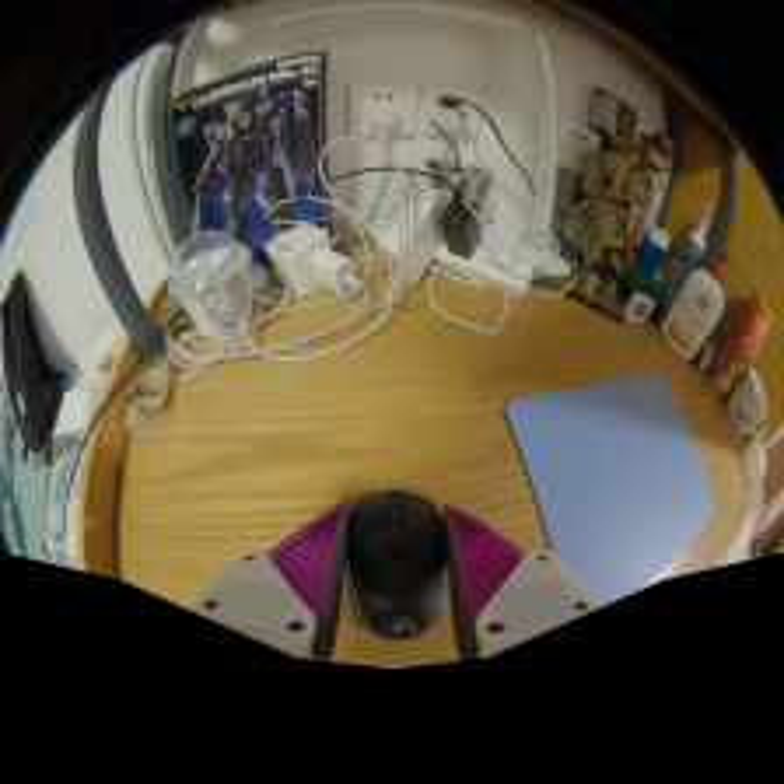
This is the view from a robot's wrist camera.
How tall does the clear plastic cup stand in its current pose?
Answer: Its top is 106 mm up.
